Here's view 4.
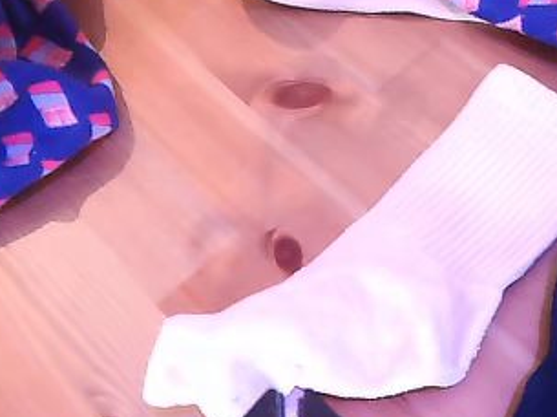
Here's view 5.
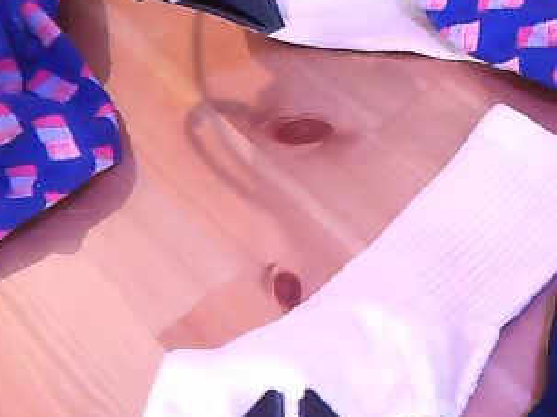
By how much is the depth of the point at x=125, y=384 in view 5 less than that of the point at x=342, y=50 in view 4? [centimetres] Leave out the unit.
7
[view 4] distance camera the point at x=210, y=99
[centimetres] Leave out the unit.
39
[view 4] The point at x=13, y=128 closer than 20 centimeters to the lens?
No.
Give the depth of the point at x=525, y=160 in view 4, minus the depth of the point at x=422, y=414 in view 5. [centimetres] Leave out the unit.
5
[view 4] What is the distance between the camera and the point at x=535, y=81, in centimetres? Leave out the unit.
36
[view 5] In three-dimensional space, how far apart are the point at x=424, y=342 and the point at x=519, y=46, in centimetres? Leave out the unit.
16
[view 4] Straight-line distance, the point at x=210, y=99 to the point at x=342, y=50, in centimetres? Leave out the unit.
7
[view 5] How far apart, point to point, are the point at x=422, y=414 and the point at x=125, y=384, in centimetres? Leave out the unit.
12
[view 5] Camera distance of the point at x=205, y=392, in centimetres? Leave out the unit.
31
